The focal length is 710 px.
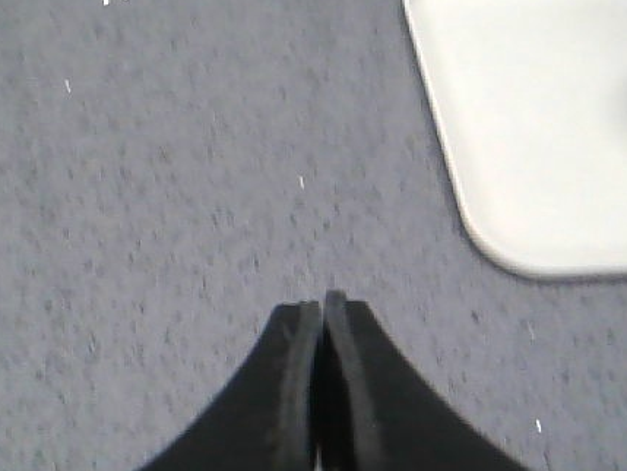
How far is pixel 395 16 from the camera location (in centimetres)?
42.2

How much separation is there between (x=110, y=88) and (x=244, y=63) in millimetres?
73

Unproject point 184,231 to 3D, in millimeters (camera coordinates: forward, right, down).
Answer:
(318, -57, -2)

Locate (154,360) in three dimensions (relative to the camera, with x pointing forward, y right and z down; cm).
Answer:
(28.0, -6.1, 4.8)

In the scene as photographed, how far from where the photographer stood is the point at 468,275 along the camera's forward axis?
314mm

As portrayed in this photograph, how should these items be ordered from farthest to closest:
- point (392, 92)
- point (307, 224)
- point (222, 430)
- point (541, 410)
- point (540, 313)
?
point (392, 92), point (307, 224), point (540, 313), point (541, 410), point (222, 430)

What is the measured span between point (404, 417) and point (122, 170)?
27.8 cm

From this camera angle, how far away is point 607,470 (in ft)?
0.875

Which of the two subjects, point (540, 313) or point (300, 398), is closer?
point (300, 398)

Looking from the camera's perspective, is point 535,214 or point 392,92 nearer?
point 535,214

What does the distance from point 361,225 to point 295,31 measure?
0.469 feet

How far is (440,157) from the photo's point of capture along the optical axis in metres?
0.356

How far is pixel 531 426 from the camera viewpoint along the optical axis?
0.275m

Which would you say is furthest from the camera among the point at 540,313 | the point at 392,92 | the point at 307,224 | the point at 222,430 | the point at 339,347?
the point at 392,92

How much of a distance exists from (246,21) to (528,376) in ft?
0.822

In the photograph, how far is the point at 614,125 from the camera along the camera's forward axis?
376 millimetres

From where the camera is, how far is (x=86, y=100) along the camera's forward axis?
0.364 metres

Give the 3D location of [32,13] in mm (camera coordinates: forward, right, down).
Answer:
(399, -158, -125)

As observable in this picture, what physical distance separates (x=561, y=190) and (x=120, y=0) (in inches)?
10.53

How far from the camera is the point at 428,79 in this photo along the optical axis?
14.57 inches

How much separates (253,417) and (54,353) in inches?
8.58

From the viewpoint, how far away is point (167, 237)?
316 millimetres

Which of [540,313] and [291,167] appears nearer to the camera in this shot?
[540,313]
